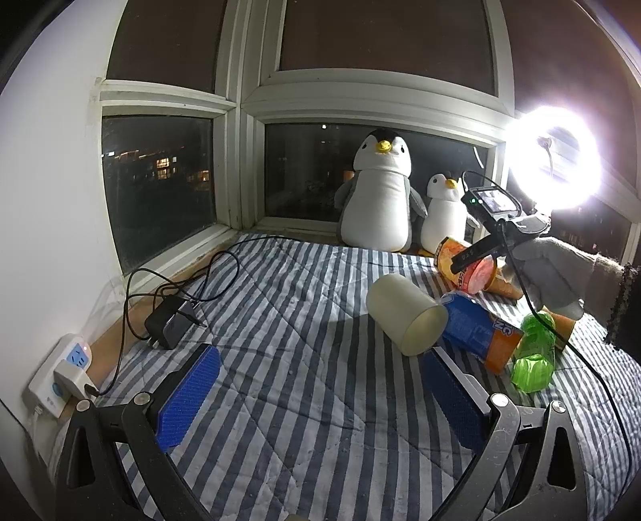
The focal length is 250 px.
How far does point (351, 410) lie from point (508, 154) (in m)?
0.67

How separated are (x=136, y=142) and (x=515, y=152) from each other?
2.720ft

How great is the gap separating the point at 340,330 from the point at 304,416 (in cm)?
13.6

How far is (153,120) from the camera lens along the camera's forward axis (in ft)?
1.13

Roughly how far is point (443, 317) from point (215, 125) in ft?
2.25

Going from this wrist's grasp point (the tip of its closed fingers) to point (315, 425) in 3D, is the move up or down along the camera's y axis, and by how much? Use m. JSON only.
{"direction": "down", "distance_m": 0.106}

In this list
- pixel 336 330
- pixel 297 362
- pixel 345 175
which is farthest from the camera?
pixel 345 175

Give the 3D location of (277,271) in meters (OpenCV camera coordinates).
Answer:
(-0.082, -0.003, 0.453)

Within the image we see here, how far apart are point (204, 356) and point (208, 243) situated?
55.6cm

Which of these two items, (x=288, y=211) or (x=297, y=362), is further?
(x=288, y=211)

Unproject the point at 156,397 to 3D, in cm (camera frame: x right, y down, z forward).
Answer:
(-5.8, 4.3, 6.4)

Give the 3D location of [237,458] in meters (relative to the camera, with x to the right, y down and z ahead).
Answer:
(-0.073, 0.159, 0.158)

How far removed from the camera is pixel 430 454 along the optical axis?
6.41 inches

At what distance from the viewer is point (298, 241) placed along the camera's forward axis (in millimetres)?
554

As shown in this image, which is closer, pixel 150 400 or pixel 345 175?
pixel 150 400

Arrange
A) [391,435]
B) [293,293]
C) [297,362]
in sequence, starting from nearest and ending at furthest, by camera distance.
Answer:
[391,435]
[297,362]
[293,293]

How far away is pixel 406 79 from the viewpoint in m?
0.43

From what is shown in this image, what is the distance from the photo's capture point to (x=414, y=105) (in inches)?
18.18

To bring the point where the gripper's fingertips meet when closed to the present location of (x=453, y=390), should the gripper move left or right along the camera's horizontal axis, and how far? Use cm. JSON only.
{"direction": "right", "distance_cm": 5.1}

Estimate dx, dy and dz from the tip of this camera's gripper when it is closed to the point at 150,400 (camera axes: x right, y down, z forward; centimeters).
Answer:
(-5.9, 1.0, -6.9)

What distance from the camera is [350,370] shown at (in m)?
0.26

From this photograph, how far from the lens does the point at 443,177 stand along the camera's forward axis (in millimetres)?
498

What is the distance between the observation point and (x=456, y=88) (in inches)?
16.25

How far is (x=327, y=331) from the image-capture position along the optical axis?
31.7 centimetres

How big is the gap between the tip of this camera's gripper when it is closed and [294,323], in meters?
0.20

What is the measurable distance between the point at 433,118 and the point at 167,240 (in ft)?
2.30

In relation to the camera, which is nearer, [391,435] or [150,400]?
[150,400]
